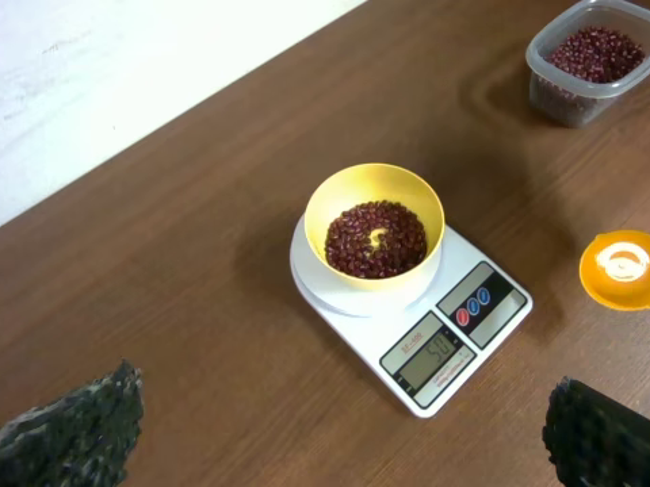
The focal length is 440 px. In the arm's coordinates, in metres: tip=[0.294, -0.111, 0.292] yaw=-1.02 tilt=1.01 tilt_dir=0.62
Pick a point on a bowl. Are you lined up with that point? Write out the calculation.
Bowl: pixel (373, 181)
Going straight down, the gripper lands at: (388, 481)
Gap right in the picture ≈ -0.005 m
Gap up in the picture ≈ 0.247 m
Picture right, in the arm's axes = (cos(yaw), sin(yaw)) = (cos(-1.02), sin(-1.02)) = (0.523, -0.852)
Picture up, in the arm's axes = (-sin(yaw), cos(yaw)) = (0.852, 0.523)
Move = gap right × picture right + gap up × picture up = -0.005 × (0.523, -0.852) + 0.247 × (0.852, 0.523) = (0.208, 0.133) m
Target = tip + move = (0.294, -0.111) + (0.208, 0.133) = (0.502, 0.022) m
Length of the move = √(0.208² + 0.133²) = 0.247 m
Lined up (within 0.02 m)? 0.247 ≥ 0.02, so no
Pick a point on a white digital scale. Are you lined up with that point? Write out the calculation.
White digital scale: pixel (424, 330)
Going straight down, the gripper lands at: (388, 481)
Gap right in the picture ≈ 0.036 m
Gap up in the picture ≈ 0.118 m
Picture right, in the arm's axes = (cos(yaw), sin(yaw)) = (cos(-1.02), sin(-1.02)) = (0.523, -0.852)
Picture up, in the arm's axes = (-sin(yaw), cos(yaw)) = (0.852, 0.523)
Move = gap right × picture right + gap up × picture up = 0.036 × (0.523, -0.852) + 0.118 × (0.852, 0.523) = (0.119, 0.031) m
Target = tip + move = (0.294, -0.111) + (0.119, 0.031) = (0.413, -0.080) m
Length of the move = √(0.119² + 0.031²) = 0.123 m
Lined up (within 0.02 m)? 0.123 ≥ 0.02, so no
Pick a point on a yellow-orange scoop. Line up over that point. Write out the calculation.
Yellow-orange scoop: pixel (629, 264)
Going straight down, the gripper lands at: (388, 481)
Gap right in the picture ≈ 0.198 m
Gap up in the picture ≈ 0.150 m
Picture right, in the arm's axes = (cos(yaw), sin(yaw)) = (cos(-1.02), sin(-1.02)) = (0.523, -0.852)
Picture up, in the arm's axes = (-sin(yaw), cos(yaw)) = (0.852, 0.523)
Move = gap right × picture right + gap up × picture up = 0.198 × (0.523, -0.852) + 0.150 × (0.852, 0.523) = (0.231, -0.090) m
Target = tip + move = (0.294, -0.111) + (0.231, -0.090) = (0.525, -0.201) m
Length of the move = √(0.231² + (-0.090)²) = 0.248 m
Lined up before moving (within 0.02 m)? 0.248 ≥ 0.02, so no
